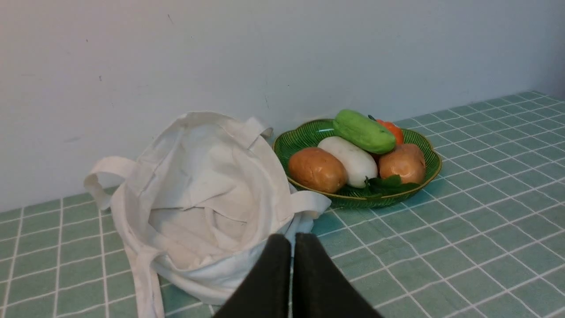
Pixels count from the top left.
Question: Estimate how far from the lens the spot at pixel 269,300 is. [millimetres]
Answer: Approximately 79 millimetres

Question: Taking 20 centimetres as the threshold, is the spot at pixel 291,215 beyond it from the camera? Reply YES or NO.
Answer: YES

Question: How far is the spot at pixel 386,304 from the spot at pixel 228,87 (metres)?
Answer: Approximately 0.380 metres

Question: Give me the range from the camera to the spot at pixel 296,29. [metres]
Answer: Approximately 0.610 metres

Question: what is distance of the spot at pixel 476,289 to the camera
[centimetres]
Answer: Approximately 42.3 centimetres

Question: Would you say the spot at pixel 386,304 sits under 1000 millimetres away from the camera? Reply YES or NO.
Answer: YES

